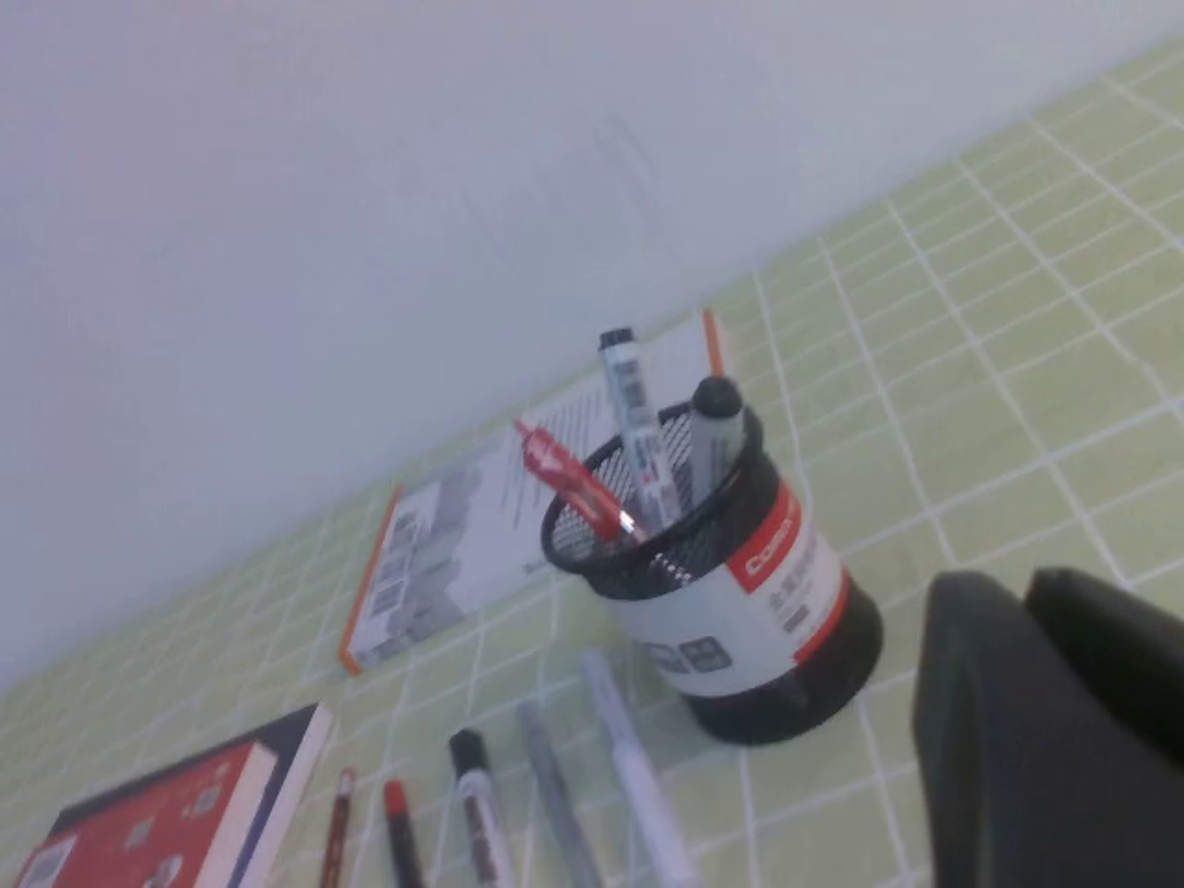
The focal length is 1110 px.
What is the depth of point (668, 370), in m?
0.674
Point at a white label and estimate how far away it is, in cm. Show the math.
Pixel: (733, 629)
Edge pixels: (657, 663), (829, 547)
Apparent size = sqrt((829 - 657)**2 + (663 - 547)**2) = 207 px
True size ~ 7.3 cm
Distance = focal length * true size / apparent size = 1110 * 7.3 / 207 = 39.1 cm
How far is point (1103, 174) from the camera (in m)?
0.589
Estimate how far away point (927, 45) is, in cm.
69.4
